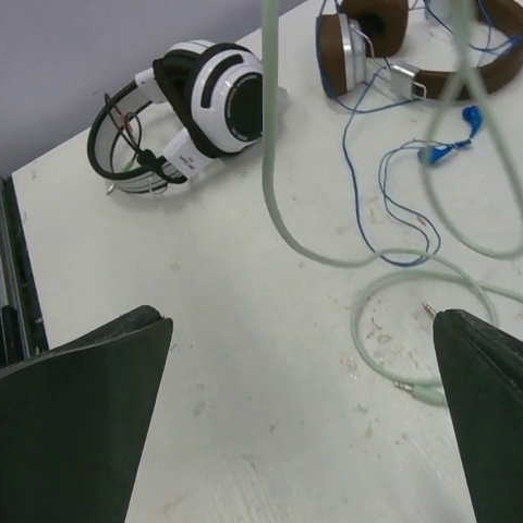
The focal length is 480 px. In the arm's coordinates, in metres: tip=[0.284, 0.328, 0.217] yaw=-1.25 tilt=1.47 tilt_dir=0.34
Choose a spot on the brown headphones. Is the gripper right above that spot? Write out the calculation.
Brown headphones: pixel (359, 33)
Going straight down, the gripper lands at: (380, 457)
Gap right in the picture ≈ 0.021 m, after correcting for the viewing angle (in raw pixels, the point is left of the landing spot)
Gap up in the picture ≈ 0.387 m
Picture right, in the arm's axes = (cos(yaw), sin(yaw)) = (cos(-1.25), sin(-1.25)) = (0.315, -0.949)
Picture up, in the arm's axes = (-sin(yaw), cos(yaw)) = (0.949, 0.315)
Move = gap right * picture right + gap up * picture up = 0.021 * (0.315, -0.949) + 0.387 * (0.949, 0.315) = (0.374, 0.102) m
Target = tip + move = (0.284, 0.328) + (0.374, 0.102) = (0.658, 0.430) m
Length of the move = sqrt(0.374^2 + 0.102^2) = 0.388 m
Lined up (within 0.02 m)? 0.388 >= 0.02, so no
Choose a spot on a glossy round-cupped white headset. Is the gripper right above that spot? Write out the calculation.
Glossy round-cupped white headset: pixel (205, 76)
Going straight down, the gripper lands at: (380, 457)
Gap right in the picture ≈ -0.120 m
Gap up in the picture ≈ 0.314 m
Picture right, in the arm's axes = (cos(yaw), sin(yaw)) = (cos(-1.25), sin(-1.25)) = (0.315, -0.949)
Picture up, in the arm's axes = (-sin(yaw), cos(yaw)) = (0.949, 0.315)
Move = gap right * picture right + gap up * picture up = -0.120 * (0.315, -0.949) + 0.314 * (0.949, 0.315) = (0.260, 0.213) m
Target = tip + move = (0.284, 0.328) + (0.260, 0.213) = (0.544, 0.541) m
Length of the move = sqrt(0.260^2 + 0.213^2) = 0.336 m
Lined up (within 0.02 m)? 0.336 >= 0.02, so no
